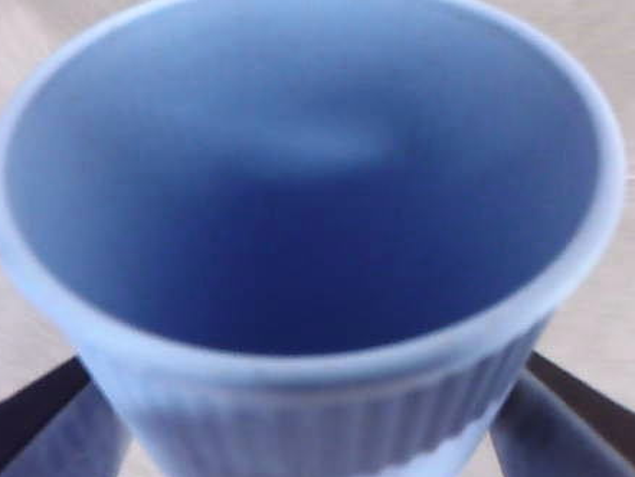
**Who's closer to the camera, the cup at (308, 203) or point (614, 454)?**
point (614, 454)

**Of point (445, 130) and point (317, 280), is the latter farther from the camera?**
yes

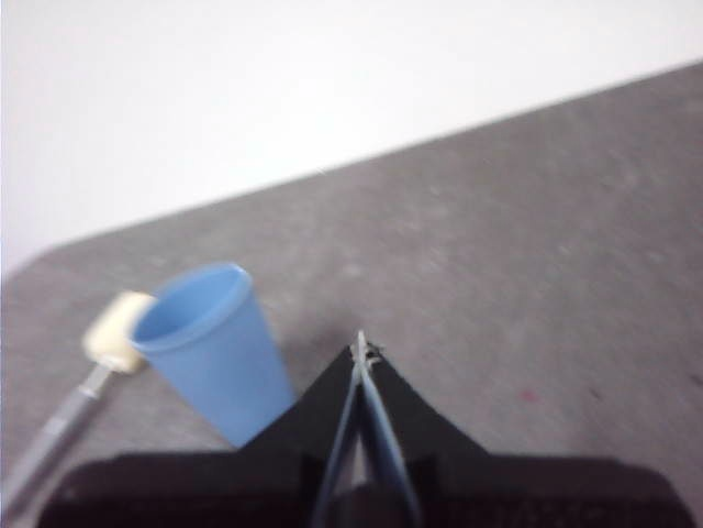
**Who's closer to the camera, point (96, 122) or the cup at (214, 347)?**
the cup at (214, 347)

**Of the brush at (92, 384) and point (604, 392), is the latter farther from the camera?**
no

